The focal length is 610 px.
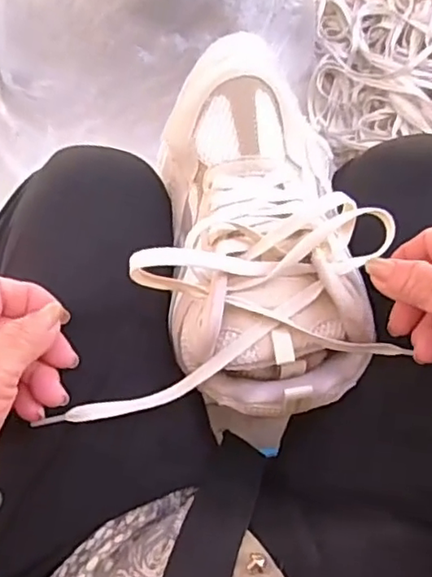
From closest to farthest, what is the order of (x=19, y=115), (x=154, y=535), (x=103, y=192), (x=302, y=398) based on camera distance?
1. (x=154, y=535)
2. (x=302, y=398)
3. (x=103, y=192)
4. (x=19, y=115)

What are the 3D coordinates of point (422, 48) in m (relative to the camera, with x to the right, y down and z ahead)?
(0.258, -0.296, 0.786)

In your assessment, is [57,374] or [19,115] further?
[19,115]

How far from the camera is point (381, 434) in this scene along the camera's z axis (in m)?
0.351

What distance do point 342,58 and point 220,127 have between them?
21.50 inches

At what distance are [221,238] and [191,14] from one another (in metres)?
0.371

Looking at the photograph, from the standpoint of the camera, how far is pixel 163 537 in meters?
0.297

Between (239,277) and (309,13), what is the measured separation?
1.812 ft

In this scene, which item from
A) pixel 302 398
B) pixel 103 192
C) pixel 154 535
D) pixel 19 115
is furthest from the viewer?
pixel 19 115

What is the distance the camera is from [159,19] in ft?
2.058

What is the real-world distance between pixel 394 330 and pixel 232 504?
13.3cm

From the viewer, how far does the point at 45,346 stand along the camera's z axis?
1.019 ft

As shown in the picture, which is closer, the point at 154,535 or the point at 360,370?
the point at 154,535

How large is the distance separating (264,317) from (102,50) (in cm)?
43.7

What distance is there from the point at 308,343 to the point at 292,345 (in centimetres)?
1.2

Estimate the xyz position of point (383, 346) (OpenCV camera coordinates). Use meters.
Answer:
(0.098, 0.034, 0.353)

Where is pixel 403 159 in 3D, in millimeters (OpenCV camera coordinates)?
(127, -86, 419)

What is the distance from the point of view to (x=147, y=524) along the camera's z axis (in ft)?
1.039

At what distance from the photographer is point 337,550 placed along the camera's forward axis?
0.920ft

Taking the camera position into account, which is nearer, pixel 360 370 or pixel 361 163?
pixel 360 370

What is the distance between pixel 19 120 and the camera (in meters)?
0.784

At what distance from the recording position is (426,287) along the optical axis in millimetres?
298

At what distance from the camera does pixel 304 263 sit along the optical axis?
1.128 feet
